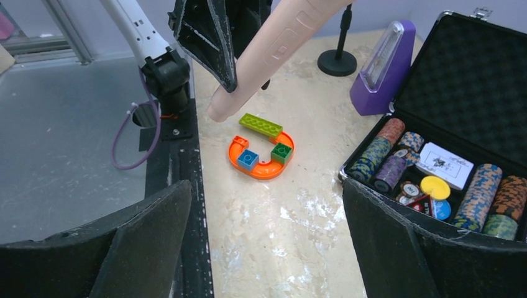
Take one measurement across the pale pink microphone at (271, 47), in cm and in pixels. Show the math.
True span ~ 3.1 cm
Endpoints: (257, 32), (285, 62)
Span in pixels = sqrt((285 - 257)**2 + (62 - 32)**2) = 41 px
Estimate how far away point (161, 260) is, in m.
0.106
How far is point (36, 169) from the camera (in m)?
0.549
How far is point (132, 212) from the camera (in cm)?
9.4
